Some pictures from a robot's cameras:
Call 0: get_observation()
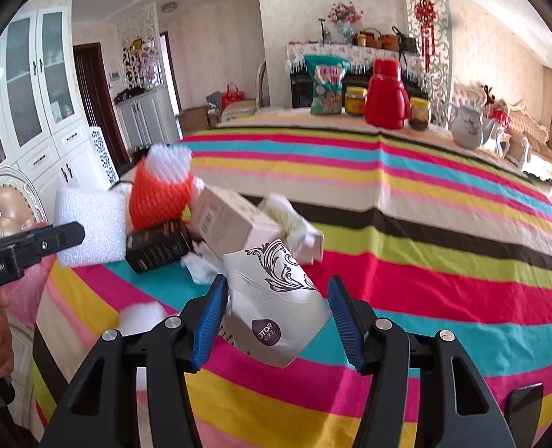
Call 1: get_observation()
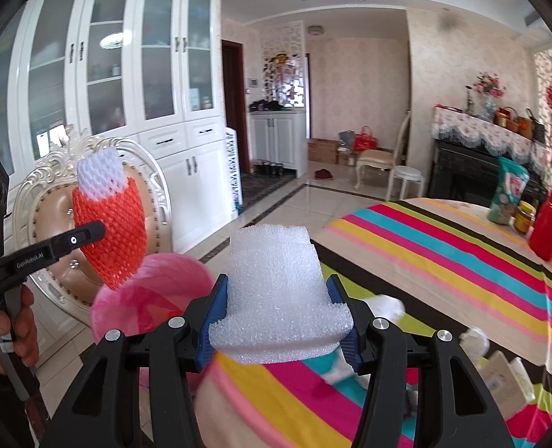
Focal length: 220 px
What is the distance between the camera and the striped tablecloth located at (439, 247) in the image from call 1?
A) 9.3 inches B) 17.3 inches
B)
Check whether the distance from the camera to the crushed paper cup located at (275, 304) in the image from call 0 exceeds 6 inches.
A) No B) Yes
A)
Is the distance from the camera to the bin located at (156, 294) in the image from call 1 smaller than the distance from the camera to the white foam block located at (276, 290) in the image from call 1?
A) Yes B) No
B)
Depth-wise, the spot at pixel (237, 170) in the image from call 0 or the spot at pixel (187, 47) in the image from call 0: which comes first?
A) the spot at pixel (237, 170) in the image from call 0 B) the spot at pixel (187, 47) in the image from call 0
A)
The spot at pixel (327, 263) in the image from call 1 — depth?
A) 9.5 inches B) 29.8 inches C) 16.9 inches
C)
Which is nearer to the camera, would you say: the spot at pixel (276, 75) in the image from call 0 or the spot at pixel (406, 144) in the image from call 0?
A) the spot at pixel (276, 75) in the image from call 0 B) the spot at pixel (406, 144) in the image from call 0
B)
